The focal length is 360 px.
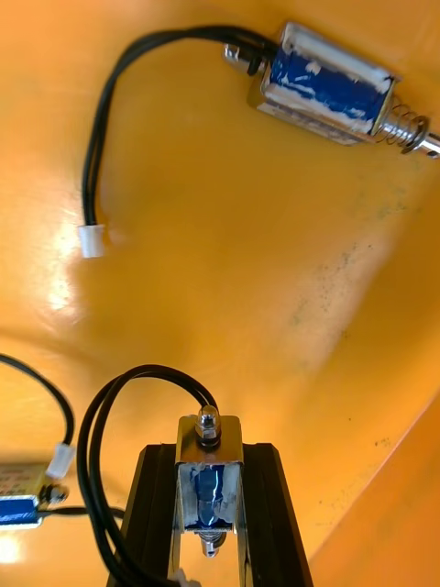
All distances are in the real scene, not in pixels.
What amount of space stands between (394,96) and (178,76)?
0.051 meters

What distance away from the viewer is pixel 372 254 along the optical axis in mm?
110

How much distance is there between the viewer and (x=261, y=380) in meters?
0.126

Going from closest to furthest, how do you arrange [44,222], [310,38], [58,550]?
[310,38] → [44,222] → [58,550]

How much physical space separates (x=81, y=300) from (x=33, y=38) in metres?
0.066

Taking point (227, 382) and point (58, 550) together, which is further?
point (58, 550)

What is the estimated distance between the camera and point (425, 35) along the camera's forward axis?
0.088m

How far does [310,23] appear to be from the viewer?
0.084m

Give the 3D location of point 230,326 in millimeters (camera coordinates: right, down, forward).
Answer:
(6, 14, 116)

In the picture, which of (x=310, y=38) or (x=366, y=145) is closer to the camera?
(x=310, y=38)

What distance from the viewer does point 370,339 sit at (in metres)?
0.123

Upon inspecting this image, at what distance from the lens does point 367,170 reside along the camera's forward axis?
0.100 meters

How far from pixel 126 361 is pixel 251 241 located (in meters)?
0.056

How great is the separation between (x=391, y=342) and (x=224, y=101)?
9.6cm

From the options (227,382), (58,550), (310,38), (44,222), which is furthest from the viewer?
(58,550)

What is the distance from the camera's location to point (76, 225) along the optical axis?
0.098 m

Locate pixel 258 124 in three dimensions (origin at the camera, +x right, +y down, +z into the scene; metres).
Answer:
(0.012, -0.041, 0.092)

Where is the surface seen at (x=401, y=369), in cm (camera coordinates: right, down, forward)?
(6.9, 3.1, 13.0)

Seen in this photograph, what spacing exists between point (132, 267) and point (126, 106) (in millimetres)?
42

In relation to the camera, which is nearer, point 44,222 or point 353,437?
point 44,222

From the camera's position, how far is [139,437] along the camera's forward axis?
0.429 feet

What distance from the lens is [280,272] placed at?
0.110 m
